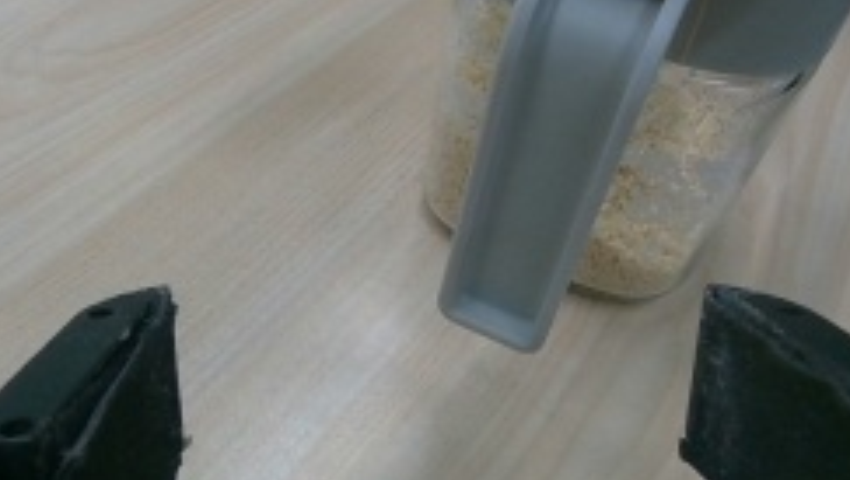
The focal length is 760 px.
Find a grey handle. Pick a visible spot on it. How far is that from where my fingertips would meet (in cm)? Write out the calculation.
Where the fingertips would meet: pixel (446, 320), depth: about 11.2 cm
Grey handle: pixel (596, 15), depth: about 11.0 cm
Ahead = object depth - fingertip depth = 11.0 - 11.2 = -0.2 cm
Right of the fingertips: about 2.2 cm
Down from the fingertips: about -4.4 cm
Distance = sqrt(ahead^2 + right^2 + down^2) = sqrt((-0.2)^2 + 2.2^2 + (-4.4)^2) = 4.9 cm
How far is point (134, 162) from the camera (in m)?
0.200
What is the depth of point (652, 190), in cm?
15.5
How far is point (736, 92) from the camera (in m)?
0.137
